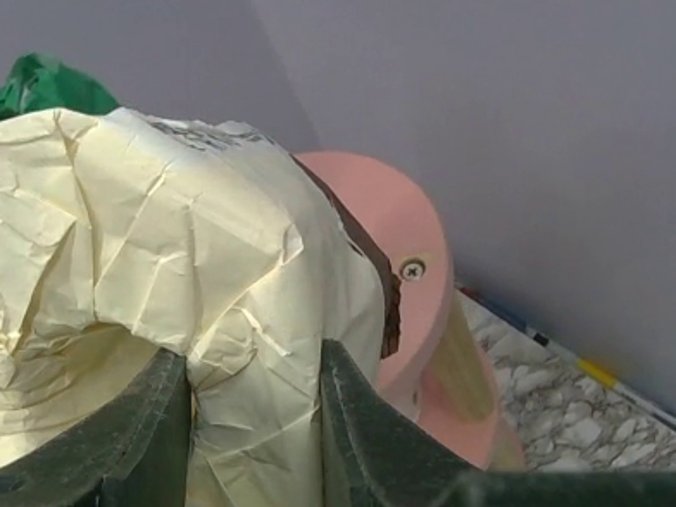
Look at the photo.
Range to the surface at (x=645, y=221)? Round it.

Approximately 0.47 metres

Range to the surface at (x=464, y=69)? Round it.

Approximately 0.49 metres

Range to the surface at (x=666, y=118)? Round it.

Approximately 0.39 metres

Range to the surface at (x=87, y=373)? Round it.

Approximately 0.14 metres

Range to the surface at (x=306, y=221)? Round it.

Approximately 0.14 metres

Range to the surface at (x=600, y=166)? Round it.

Approximately 0.46 metres

